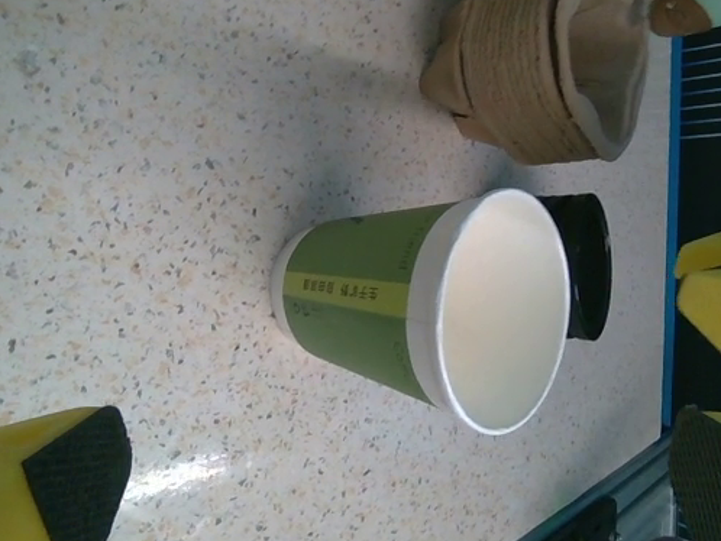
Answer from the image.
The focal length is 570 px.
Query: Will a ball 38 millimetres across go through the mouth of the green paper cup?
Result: Yes
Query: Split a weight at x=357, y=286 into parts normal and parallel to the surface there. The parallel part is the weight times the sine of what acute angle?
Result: 84°
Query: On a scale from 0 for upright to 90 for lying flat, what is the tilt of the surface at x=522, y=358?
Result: 19°
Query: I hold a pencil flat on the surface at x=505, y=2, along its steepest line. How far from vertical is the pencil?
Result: 1°
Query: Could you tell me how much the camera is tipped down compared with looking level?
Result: 46°
